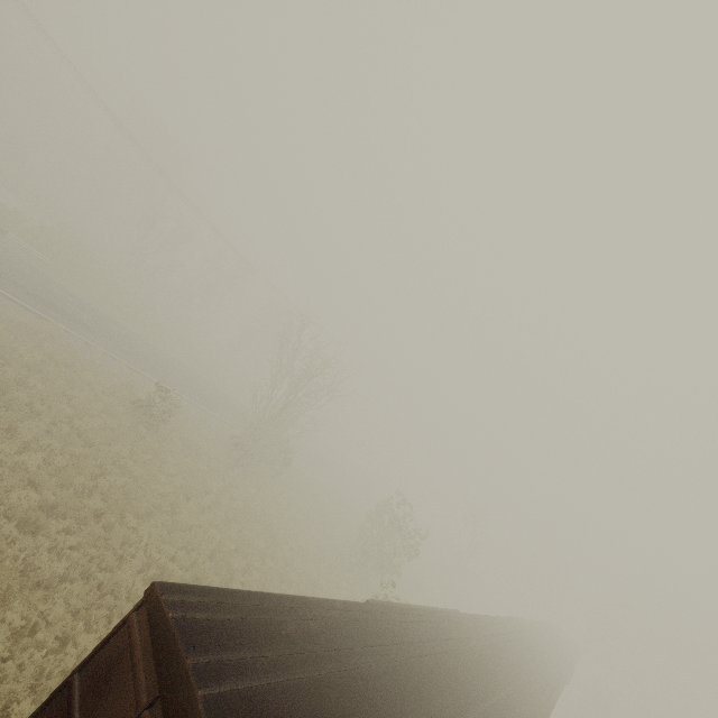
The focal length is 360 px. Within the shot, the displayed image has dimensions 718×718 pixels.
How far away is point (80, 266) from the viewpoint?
29.5 meters

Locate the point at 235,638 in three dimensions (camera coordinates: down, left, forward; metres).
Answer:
(3.14, 1.39, 4.02)

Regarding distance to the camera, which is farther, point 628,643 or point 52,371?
point 628,643

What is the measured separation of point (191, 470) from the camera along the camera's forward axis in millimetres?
17906

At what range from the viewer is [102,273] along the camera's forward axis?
1353 inches

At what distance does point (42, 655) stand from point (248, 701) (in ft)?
25.3

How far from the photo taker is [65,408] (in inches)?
546

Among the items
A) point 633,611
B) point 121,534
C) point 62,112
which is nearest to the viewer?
point 121,534

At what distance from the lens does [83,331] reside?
21000 mm

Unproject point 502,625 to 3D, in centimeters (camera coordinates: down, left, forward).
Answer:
(1232, -661, 1659)

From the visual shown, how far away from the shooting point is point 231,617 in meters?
4.30

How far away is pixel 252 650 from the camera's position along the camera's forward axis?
13.3 feet

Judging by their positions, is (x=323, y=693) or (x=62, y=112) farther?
(x=62, y=112)

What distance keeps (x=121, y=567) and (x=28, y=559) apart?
2415 mm

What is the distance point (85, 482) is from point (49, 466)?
3.88 ft

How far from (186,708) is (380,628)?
487 cm

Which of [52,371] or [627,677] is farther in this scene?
[627,677]

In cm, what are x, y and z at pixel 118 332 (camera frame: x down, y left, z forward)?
(-183, 1675, 2498)

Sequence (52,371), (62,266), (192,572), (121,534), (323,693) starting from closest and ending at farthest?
1. (323,693)
2. (121,534)
3. (192,572)
4. (52,371)
5. (62,266)

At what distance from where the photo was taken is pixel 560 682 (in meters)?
16.7

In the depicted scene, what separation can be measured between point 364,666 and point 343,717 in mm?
1231
